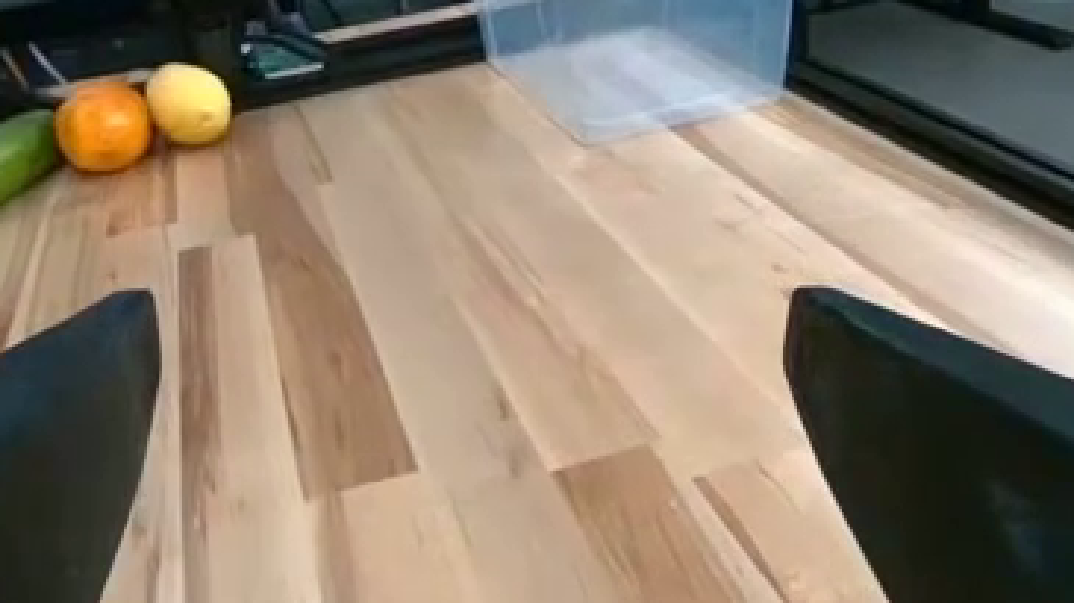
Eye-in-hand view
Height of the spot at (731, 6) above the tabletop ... 2.8 inches.
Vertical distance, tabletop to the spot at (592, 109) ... 0.9 inches.
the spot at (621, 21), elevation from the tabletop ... 3.1 inches.
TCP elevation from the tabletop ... 7.2 inches.
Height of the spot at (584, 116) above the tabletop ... 0.7 inches.
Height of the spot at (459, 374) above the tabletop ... 0.0 inches.
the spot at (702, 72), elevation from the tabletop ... 1.3 inches.
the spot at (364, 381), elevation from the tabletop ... 0.0 inches.
